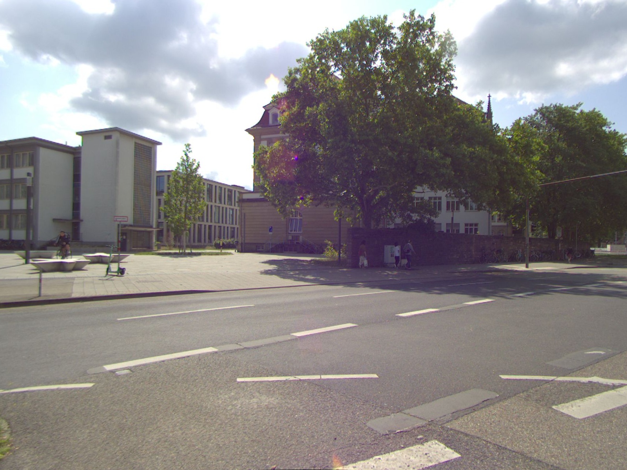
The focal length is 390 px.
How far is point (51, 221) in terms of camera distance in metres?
42.0

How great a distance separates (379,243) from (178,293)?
15.2 metres

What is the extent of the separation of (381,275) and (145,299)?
10995 mm

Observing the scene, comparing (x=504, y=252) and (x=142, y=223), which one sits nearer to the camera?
(x=504, y=252)

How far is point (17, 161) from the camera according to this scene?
4227 cm

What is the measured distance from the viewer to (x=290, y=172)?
2480cm

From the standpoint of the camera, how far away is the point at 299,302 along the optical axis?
999 centimetres

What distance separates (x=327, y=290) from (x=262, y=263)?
1050cm

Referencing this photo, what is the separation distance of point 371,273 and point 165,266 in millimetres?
10128

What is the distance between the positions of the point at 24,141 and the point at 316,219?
3189cm

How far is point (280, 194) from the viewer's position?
27144mm

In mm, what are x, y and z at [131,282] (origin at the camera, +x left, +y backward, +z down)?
(6148, -12917, 1555)

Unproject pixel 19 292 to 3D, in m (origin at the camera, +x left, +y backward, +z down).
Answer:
(8.14, -10.53, 1.53)

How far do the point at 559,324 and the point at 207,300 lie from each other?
7741mm

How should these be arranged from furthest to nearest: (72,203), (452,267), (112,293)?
(72,203) > (452,267) > (112,293)

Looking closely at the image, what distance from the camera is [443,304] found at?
951 centimetres

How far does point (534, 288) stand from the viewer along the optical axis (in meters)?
12.7

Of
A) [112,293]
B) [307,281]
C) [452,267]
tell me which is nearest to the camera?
[112,293]

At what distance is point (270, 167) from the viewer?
81.7 ft

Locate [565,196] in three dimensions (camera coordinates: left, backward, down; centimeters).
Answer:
(-2537, -3929, -371)

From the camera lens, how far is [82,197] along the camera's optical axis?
43.2 metres

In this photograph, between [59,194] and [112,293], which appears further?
[59,194]

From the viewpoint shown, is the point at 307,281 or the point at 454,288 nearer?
the point at 454,288
